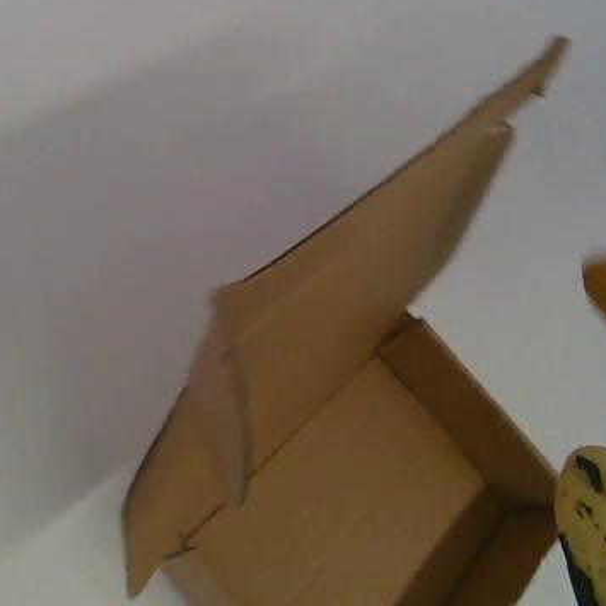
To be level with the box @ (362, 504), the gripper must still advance 6 in.
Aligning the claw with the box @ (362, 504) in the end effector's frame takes 2 in right and 7 in down.
